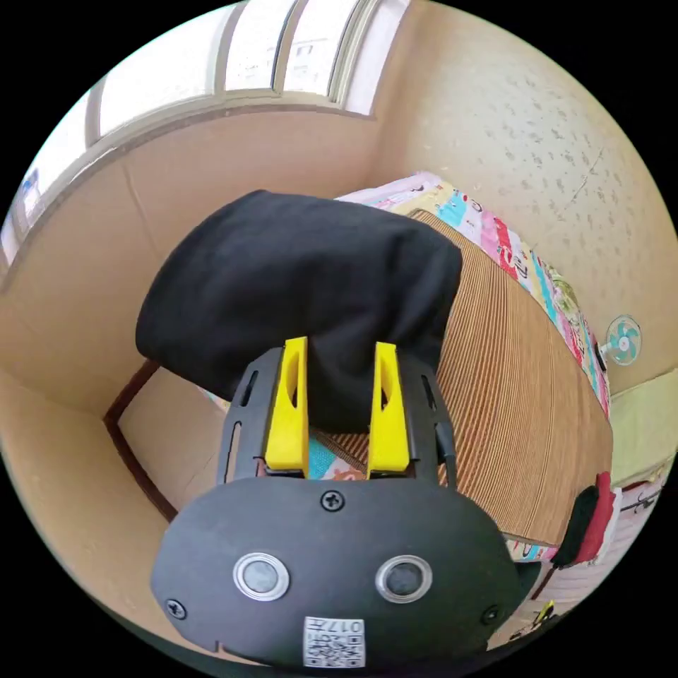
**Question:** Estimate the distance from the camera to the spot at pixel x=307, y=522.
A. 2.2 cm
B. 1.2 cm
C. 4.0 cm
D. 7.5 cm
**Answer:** C

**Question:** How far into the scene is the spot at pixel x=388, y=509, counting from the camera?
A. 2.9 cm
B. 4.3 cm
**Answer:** B

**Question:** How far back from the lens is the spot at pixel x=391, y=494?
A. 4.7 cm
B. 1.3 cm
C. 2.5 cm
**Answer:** A

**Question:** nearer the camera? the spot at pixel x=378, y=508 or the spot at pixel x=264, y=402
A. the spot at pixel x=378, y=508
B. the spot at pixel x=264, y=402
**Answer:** A

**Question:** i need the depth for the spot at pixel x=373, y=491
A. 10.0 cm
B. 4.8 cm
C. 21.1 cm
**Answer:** B

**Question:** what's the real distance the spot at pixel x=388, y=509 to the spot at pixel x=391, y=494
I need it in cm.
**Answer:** 0.5 cm.

